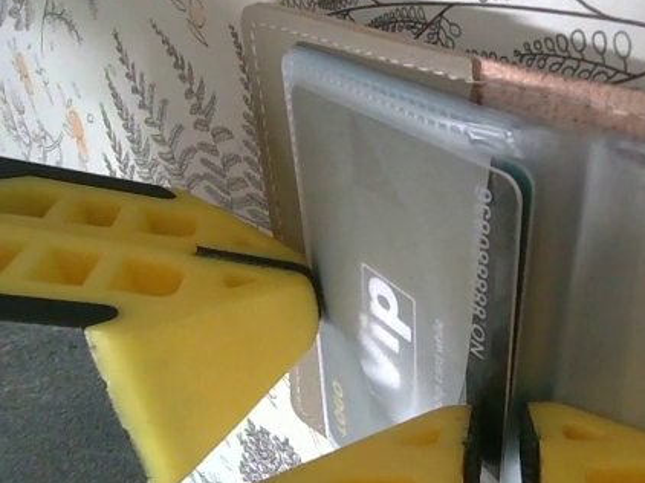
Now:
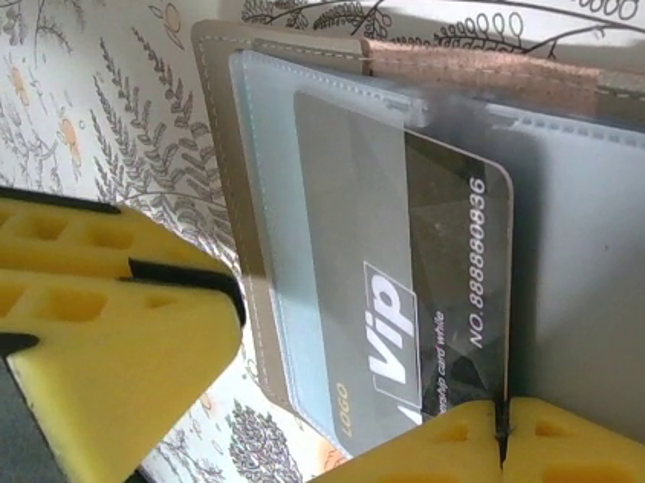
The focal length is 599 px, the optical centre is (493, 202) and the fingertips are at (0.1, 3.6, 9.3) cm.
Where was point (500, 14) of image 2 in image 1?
[602, 32]
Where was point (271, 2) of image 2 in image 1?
[313, 1]
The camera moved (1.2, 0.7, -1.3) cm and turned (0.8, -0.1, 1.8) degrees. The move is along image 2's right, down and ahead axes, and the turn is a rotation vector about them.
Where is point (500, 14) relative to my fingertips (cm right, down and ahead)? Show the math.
In image 1: (602, 32)
Lens distortion: small
With the camera's turn undone = (602, 32) rotated by (-0.8, 0.1, -1.8) degrees = (597, 38)
Parallax in x = 597 - 500 = 97 px
Pixels from centre = 597 - 493 = 104 px
Depth = (focal length * move right - pixels from centre * move ahead) / parallax = (599 * 1.2 - 104 * (-1.3)) / 97 = (718.8 - (-135.2)) / 97 = 854 / 97 = 8.8 cm
Right of the camera = (x - centre x) * depth / focal length = (500 - 493) * 8.8 / 599 = 0.1 cm
Down from the camera = (y - centre y) * depth / focal length = (14 - 202) * 8.8 / 599 = -2.8 cm
Offset = (right, down, depth) - fingertips = (0.1, -2.8, 8.8) - (0.1, 3.6, 9.3) = (0.0, -6.4, -0.5) cm
Between the fingers? no
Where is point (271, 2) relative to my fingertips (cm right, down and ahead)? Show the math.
In image 1: (313, 1)
Lens distortion: small
With the camera's turn undone = (313, 1) rotated by (-0.8, 0.1, -1.8) degrees = (309, 16)
Parallax in x = 309 - 271 = 38 px
Pixels from centre = 309 - 493 = -184 px
Depth = (focal length * move right - pixels from centre * move ahead) / parallax = (599 * 1.2 - (-184) * (-1.3)) / 38 = (718.8 - 239.2) / 38 = 479.6 / 38 = 12.6 cm
Right of the camera = (x - centre x) * depth / focal length = (271 - 493) * 12.6 / 599 = -4.7 cm
Down from the camera = (y - centre y) * depth / focal length = (2 - 202) * 12.6 / 599 = -4.2 cm
Offset = (right, down, depth) - fingertips = (-4.7, -4.2, 12.6) - (0.1, 3.6, 9.3) = (-4.8, -7.8, 3.3) cm
Between the fingers? no
